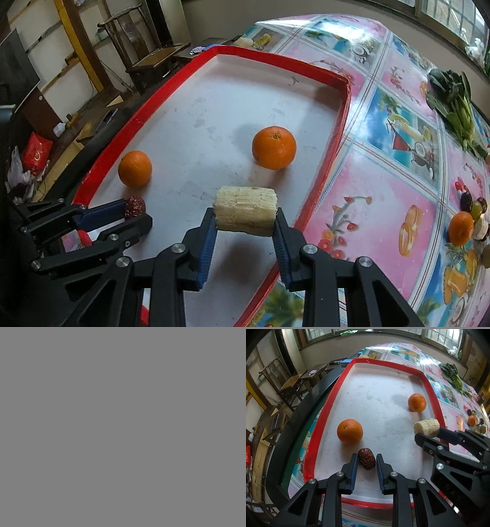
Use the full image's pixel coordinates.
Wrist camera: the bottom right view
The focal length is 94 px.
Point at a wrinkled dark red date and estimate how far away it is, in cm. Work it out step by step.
Position in the image: (366, 461)
Endpoints: (362, 448), (371, 469)
Apparent size = sqrt((371 - 362)^2 + (469 - 448)^2) = 23 px
True size: about 2.8 cm
Distance = focal length * true size / apparent size = 94 * 2.8 / 23 = 11.4 cm
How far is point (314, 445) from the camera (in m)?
0.114
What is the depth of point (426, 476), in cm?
10.9
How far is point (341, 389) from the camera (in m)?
0.168
